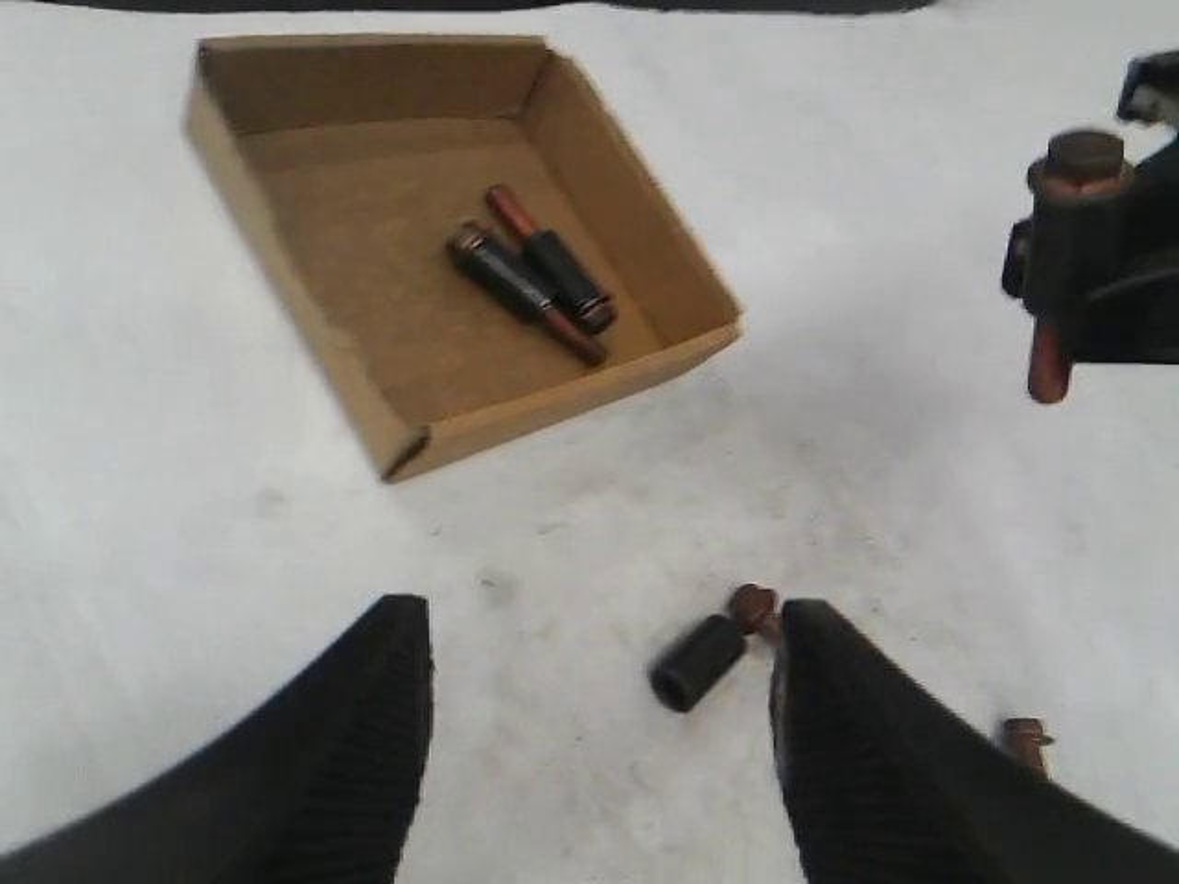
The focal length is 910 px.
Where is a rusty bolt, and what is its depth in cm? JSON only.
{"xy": [750, 606], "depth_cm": 32.5}
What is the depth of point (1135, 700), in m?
0.42
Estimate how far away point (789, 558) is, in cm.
36.3
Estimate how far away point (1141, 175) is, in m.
0.21
